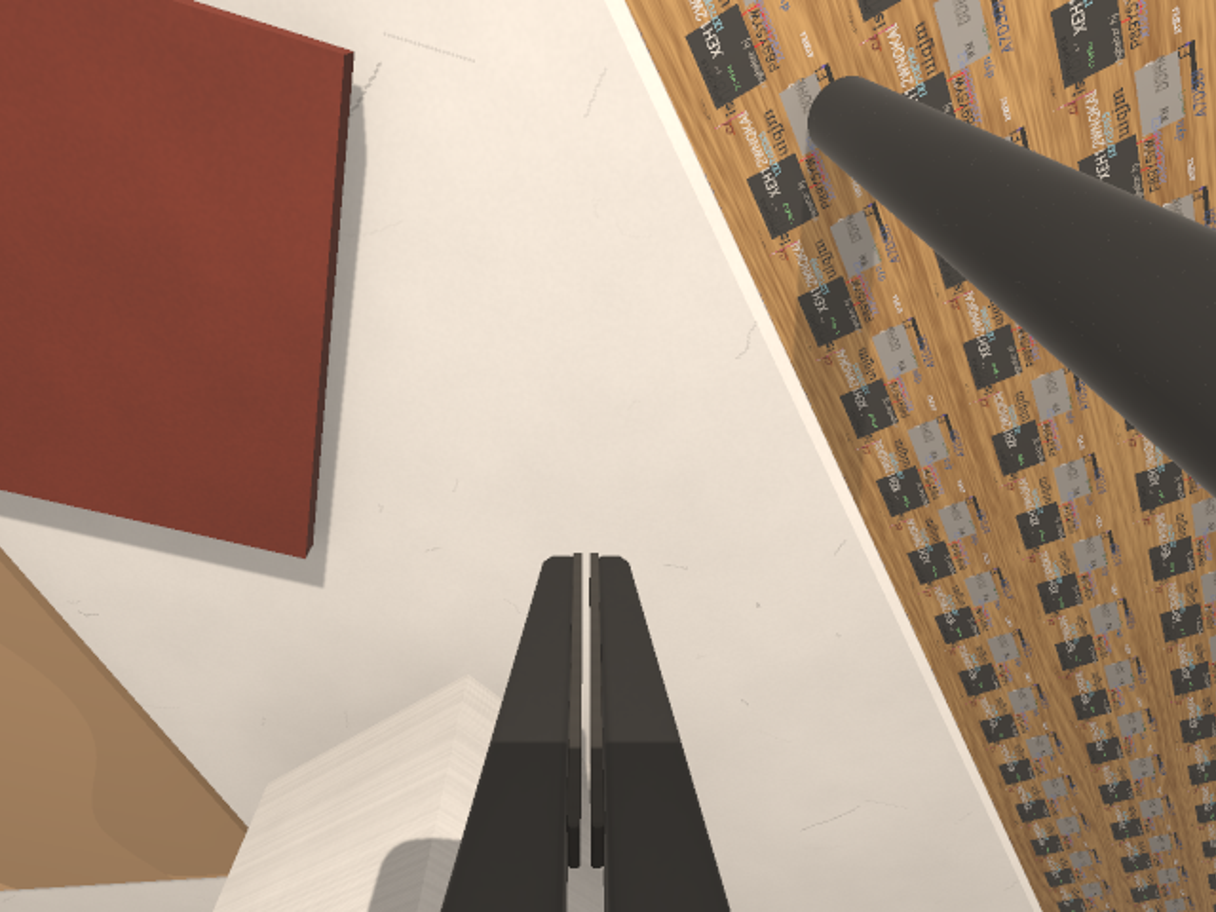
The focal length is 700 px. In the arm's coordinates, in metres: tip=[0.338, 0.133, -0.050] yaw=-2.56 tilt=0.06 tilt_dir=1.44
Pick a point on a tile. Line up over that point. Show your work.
Tile: pixel (65, 251)
Spot straight below the gripper: (594, 410)
Gap right in the image ≈ -0.075 m
Gap up in the image ≈ 0.029 m
Image right, in the arm's axes = (cos(yaw), sin(yaw)) = (cos(-2.56), sin(-2.56)) = (-0.836, -0.549)
Image up, in the arm's axes = (-sin(yaw), cos(yaw)) = (0.549, -0.836)
Move = gap right * image right + gap up * image up = -0.075 * (-0.836, -0.549) + 0.029 * (0.549, -0.836) = (0.079, 0.017) m
Target = tip + move = (0.338, 0.133) + (0.079, 0.017) = (0.417, 0.150) m
Length of the move = sqrt(0.079^2 + 0.017^2) = 0.081 m
Lined up before the move (within 0.02 m)? 0.081 >= 0.02, so no
